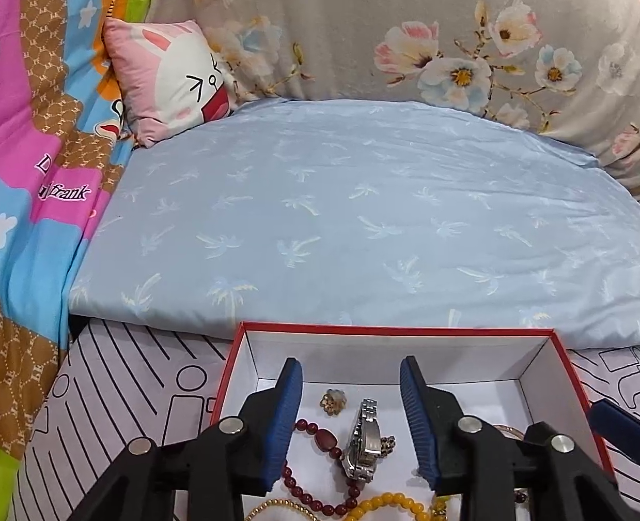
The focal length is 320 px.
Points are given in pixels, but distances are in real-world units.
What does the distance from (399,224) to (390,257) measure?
2.58 inches

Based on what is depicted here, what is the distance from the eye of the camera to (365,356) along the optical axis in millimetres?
206

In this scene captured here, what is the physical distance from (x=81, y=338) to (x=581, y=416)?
43.1 centimetres

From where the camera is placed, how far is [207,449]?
0.064 meters

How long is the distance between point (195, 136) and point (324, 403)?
634 millimetres

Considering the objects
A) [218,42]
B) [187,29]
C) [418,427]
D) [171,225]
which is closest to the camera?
[418,427]

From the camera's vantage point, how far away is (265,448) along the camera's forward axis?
6.9 centimetres

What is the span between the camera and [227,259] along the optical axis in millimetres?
290

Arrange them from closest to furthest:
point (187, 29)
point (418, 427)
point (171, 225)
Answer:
point (418, 427) < point (171, 225) < point (187, 29)

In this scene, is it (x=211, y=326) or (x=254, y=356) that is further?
(x=211, y=326)

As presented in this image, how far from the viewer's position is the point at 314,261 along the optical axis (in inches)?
11.48

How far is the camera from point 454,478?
0.057m

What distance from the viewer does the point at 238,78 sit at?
2.736 ft

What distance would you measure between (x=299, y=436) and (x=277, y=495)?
0.046 metres

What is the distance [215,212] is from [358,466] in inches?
12.03

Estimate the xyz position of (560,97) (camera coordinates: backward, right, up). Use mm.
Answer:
(-685, 730, 535)

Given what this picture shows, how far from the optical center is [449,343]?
19.5 centimetres

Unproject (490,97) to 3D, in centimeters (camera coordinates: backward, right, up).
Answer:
(-77.7, 50.3, 51.0)

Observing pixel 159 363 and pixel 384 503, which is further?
pixel 159 363

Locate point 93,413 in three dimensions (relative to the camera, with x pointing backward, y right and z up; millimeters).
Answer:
(-189, -190, -118)

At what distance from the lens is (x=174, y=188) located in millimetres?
419

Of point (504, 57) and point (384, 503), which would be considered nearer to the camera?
point (384, 503)

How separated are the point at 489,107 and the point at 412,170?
589 millimetres
